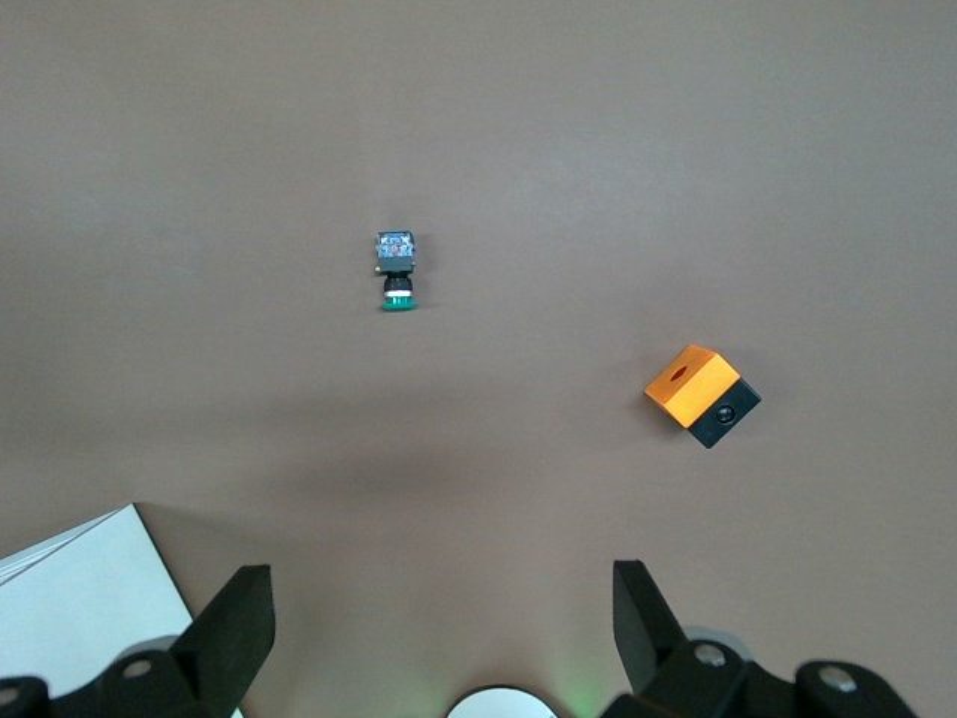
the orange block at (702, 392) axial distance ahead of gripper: 0.39 m.
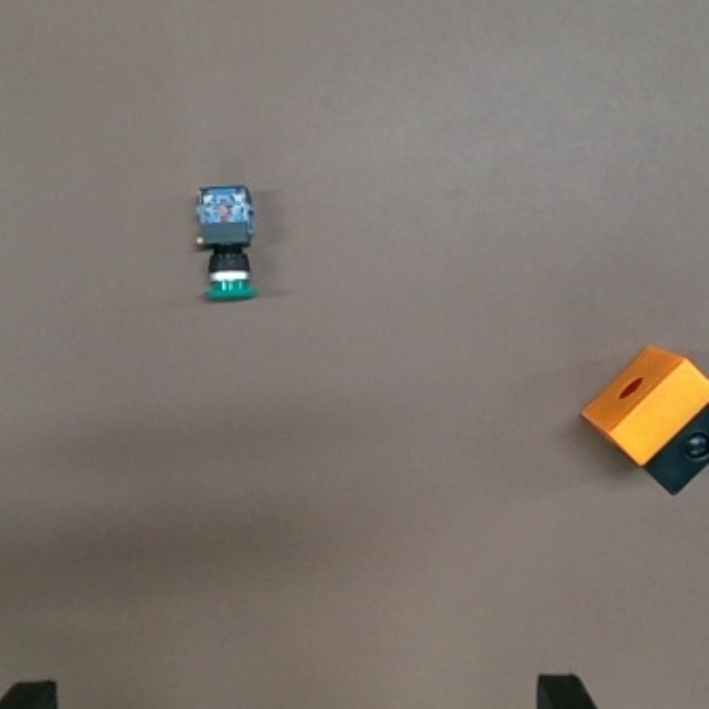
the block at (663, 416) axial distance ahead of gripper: 0.38 m.
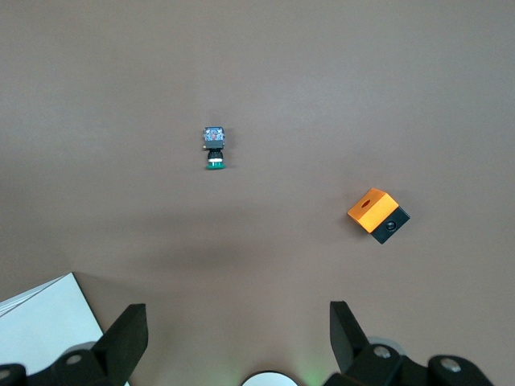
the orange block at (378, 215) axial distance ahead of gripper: 0.39 m.
